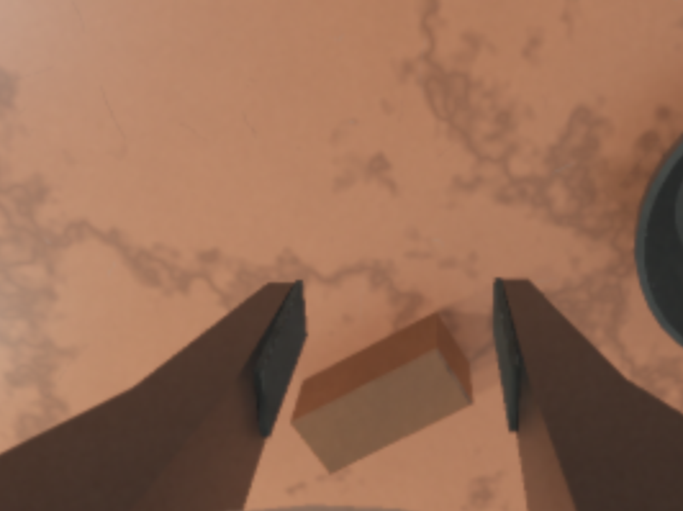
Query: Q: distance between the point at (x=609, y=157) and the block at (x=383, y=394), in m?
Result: Estimated: 0.128 metres.
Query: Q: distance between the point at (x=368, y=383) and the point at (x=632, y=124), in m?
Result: Estimated: 0.144 metres.
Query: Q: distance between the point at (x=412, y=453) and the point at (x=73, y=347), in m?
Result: Estimated: 0.153 metres.
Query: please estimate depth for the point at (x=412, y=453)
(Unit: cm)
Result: I'd estimate 32.1 centimetres.
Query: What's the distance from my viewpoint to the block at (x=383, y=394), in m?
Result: About 0.272 metres.
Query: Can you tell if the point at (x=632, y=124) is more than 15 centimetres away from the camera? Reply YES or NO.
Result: YES
